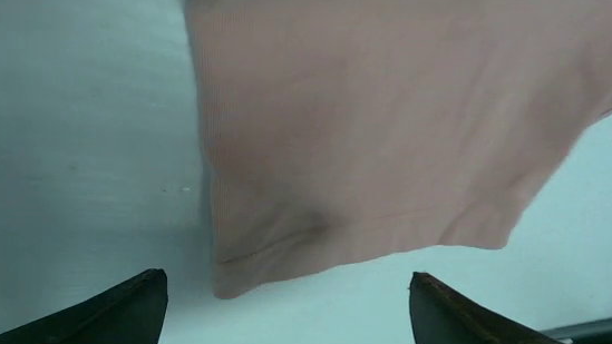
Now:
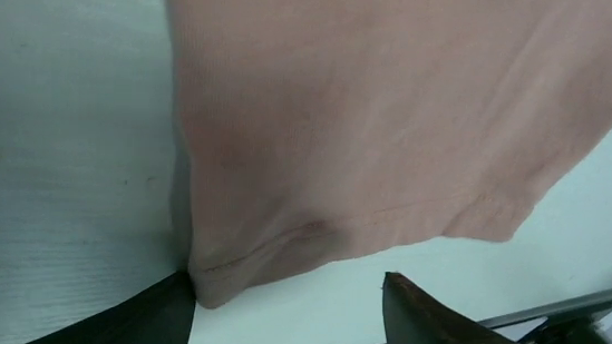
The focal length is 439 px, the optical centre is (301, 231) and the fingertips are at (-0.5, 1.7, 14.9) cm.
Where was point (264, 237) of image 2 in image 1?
[273, 237]
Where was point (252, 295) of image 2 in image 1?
[269, 292]
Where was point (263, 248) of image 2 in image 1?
[272, 247]
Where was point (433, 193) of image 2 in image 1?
[421, 203]
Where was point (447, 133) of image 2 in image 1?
[426, 149]
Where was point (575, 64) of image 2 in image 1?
[533, 87]
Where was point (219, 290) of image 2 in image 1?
[235, 282]
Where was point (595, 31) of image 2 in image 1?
[545, 59]
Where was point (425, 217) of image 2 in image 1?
[420, 225]
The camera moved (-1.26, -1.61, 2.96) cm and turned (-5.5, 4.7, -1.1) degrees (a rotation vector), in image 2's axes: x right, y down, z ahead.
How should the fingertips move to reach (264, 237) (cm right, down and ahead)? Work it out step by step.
Same point in image 1: (273, 237)
Lens distortion: small
With the camera's turn undone = (273, 237) rotated by (5.5, -4.7, 1.1) degrees = (237, 194)
Shift in y = 194 - 237 = -43 px
Pixels from centre = 194 - 231 = -37 px
Depth = (focal length × move down - pixels from centre × move ahead) / shift = (439 × (-1.61) - (-37) × 2.96) / (-43) = (-706.79 - (-109.52)) / (-43) = -597.27 / (-43) = 13.9 cm
Right of the camera = (x - centre x) × depth / focal length = (264 - 301) × 13.9 / 439 = -1.2 cm
Down from the camera = (y - centre y) × depth / focal length = (237 - 231) × 13.9 / 439 = 0.2 cm
From the fingertips = (right, down, depth) - fingertips = (-1.2, 0.2, 13.9) - (-0.5, 1.7, 14.9) = (-0.7, -1.5, -1.0) cm
Between the fingers? maybe
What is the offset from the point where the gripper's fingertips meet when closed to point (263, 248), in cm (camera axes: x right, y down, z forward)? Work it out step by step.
Same point in image 1: (272, 247)
Lens distortion: small
With the camera's turn undone = (272, 247) rotated by (5.5, -4.7, 1.1) degrees = (236, 204)
Shift in y = 204 - 248 = -44 px
Pixels from centre = 204 - 231 = -27 px
Depth = (focal length × move down - pixels from centre × move ahead) / shift = (439 × (-1.61) - (-27) × 2.96) / (-44) = (-706.79 - (-79.92)) / (-44) = -626.87 / (-44) = 14.2 cm
Right of the camera = (x - centre x) × depth / focal length = (263 - 301) × 14.2 / 439 = -1.2 cm
Down from the camera = (y - centre y) × depth / focal length = (248 - 231) × 14.2 / 439 = 0.5 cm
From the fingertips = (right, down, depth) - fingertips = (-1.2, 0.5, 14.2) - (-0.5, 1.7, 14.9) = (-0.7, -1.2, -0.7) cm
Between the fingers? maybe
